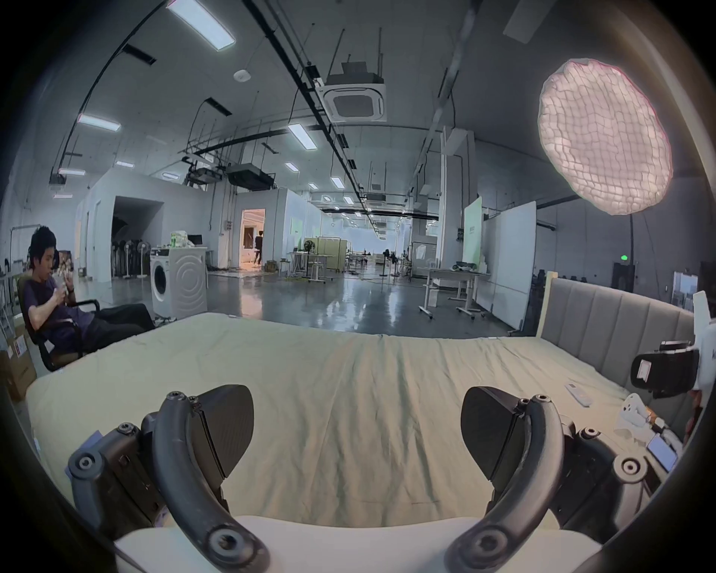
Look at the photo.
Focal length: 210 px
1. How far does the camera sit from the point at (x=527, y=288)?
219 centimeters
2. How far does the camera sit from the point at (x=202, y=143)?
468 centimeters
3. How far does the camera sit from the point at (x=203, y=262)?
218 centimeters
